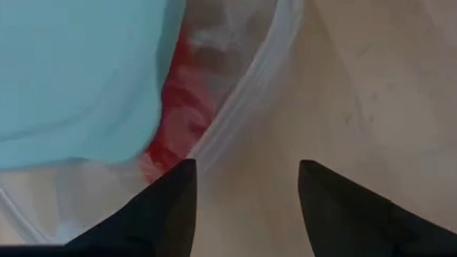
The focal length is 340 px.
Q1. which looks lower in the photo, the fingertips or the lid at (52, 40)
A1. the fingertips

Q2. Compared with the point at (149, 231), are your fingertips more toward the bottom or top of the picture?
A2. top

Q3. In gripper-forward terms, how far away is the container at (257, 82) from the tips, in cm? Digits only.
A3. 7.8

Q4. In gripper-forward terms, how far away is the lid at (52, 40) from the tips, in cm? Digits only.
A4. 3.2

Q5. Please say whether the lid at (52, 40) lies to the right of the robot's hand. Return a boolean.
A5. false

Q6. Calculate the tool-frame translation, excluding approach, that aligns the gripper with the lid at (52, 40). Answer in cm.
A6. left 7.4, up 3.9

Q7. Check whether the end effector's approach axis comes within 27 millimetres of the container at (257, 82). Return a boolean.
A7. true

